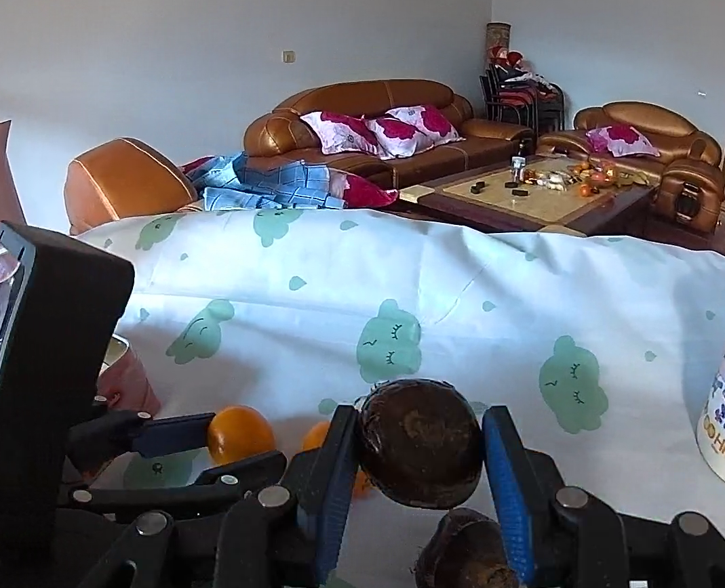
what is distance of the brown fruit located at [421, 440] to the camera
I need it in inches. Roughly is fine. 4 in
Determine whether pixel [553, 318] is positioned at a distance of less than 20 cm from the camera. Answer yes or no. No
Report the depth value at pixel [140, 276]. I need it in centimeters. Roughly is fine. 35 cm
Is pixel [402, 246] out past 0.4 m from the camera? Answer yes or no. No
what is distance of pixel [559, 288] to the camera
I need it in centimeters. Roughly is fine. 25 cm
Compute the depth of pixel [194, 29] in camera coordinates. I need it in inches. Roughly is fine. 80 in
